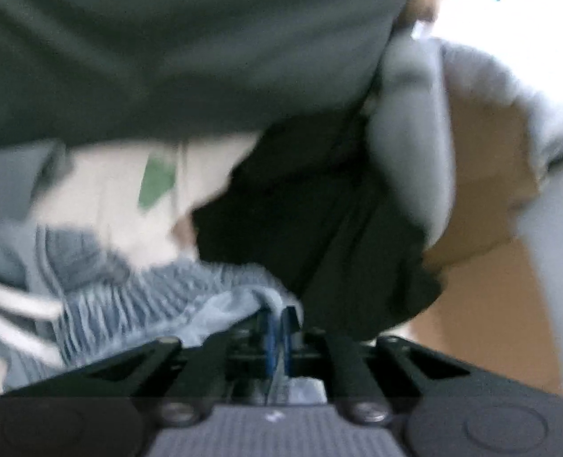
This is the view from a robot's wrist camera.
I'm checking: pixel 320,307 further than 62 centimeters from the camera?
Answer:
no
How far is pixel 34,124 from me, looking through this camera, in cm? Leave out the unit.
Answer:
18.9
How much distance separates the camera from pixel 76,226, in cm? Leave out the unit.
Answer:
22.9
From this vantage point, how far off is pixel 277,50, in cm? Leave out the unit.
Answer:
24.6
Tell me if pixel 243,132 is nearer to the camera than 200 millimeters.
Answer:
no
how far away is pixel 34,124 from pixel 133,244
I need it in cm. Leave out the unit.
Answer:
13.8
